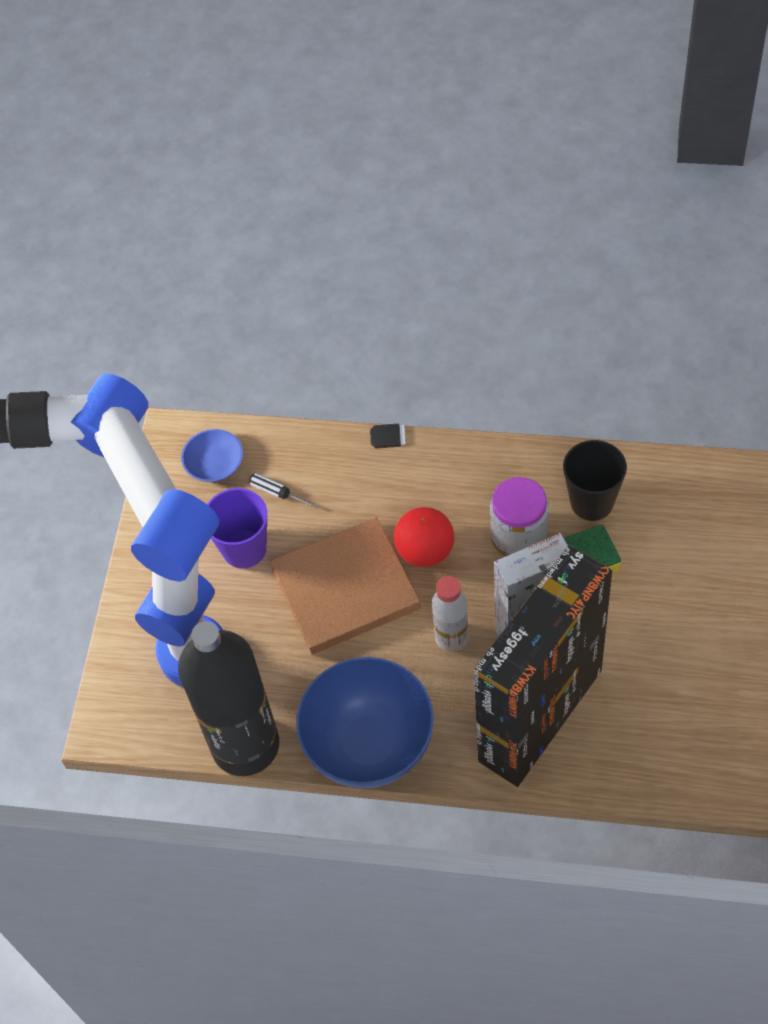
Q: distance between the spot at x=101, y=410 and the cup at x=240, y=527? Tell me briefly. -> Roughly 1.1 feet in a straight line.
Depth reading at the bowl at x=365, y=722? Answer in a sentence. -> It's 6.8 feet away.
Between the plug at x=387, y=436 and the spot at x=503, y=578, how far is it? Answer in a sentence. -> The distance is about 1.3 feet.
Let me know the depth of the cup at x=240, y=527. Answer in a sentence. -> Its depth is about 7.3 feet.
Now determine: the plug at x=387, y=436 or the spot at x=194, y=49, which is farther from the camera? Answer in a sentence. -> It's the spot at x=194, y=49.
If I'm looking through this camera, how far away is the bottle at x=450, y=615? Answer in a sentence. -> The bottle at x=450, y=615 sits about 6.6 feet away.
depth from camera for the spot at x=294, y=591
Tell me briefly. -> About 7.0 feet from the camera.
